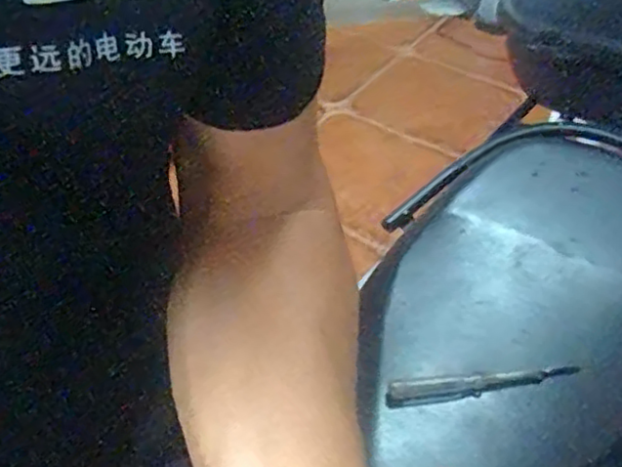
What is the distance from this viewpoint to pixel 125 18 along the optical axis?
21.1 cm

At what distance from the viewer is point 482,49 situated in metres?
2.433

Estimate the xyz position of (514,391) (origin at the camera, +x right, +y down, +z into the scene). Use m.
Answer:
(0.173, 0.134, 0.567)

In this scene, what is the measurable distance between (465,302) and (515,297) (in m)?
0.047

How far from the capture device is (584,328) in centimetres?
60.1

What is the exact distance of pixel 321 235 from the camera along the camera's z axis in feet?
1.038

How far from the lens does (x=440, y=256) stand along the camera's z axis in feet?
2.194

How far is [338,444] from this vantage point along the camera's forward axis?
251mm

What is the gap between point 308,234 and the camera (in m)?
0.315

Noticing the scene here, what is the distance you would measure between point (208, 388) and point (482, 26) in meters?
2.429

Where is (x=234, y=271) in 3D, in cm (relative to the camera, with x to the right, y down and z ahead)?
(-3.5, 1.7, 30.8)

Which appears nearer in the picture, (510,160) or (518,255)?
(518,255)

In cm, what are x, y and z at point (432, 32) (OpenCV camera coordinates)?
(46.9, -77.8, 258.5)

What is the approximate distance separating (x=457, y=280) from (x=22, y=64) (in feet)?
1.678

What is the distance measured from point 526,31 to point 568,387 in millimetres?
514

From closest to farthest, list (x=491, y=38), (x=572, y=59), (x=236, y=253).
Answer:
1. (x=236, y=253)
2. (x=572, y=59)
3. (x=491, y=38)

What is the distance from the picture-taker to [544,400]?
1.880ft

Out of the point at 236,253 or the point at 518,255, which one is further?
the point at 518,255

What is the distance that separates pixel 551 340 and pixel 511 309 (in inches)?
1.78

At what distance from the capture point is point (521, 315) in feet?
2.004

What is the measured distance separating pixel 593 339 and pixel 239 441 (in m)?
0.440

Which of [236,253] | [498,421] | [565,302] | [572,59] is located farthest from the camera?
[572,59]

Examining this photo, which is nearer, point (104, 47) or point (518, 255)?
point (104, 47)
